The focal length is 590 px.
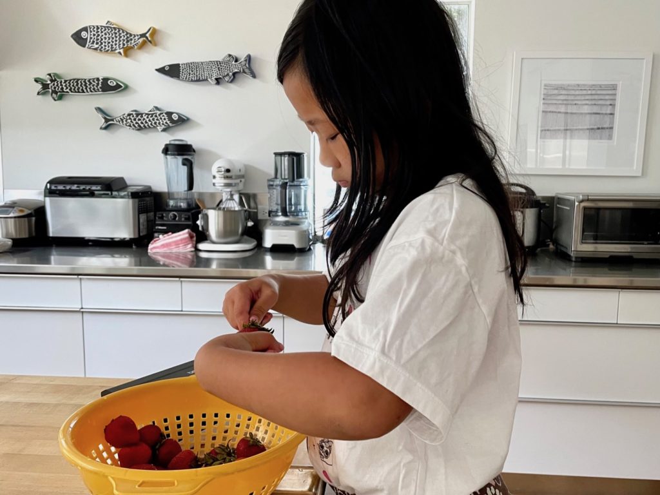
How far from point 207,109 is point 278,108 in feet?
1.07

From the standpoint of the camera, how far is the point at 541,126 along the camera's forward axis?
2.51 meters

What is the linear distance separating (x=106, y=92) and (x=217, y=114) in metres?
0.52

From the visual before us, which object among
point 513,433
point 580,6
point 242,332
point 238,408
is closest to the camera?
point 242,332

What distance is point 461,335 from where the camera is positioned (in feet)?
1.63

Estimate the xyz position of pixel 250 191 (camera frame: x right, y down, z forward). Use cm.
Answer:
(-37, -26, 271)

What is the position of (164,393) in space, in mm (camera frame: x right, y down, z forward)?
(-229, 201, 812)

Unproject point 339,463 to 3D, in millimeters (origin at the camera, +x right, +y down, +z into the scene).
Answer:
(11, 258, 704)

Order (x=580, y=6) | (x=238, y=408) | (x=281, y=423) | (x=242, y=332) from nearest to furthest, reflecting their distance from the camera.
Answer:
(x=281, y=423)
(x=242, y=332)
(x=238, y=408)
(x=580, y=6)

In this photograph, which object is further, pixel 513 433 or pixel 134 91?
pixel 134 91

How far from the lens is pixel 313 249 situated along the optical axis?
254cm

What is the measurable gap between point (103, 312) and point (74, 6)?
4.78 ft

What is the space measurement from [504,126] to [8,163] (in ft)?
7.48

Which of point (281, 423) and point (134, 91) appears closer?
point (281, 423)

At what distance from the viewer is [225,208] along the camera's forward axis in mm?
2531

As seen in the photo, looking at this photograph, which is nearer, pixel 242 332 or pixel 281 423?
pixel 281 423

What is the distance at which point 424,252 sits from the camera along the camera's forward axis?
0.49 m

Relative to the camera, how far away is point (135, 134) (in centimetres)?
271

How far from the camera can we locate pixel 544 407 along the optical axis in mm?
2049

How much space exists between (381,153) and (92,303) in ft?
6.04

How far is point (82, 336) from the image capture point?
220 centimetres

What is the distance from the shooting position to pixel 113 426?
68 cm

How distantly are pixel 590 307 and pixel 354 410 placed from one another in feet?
5.65
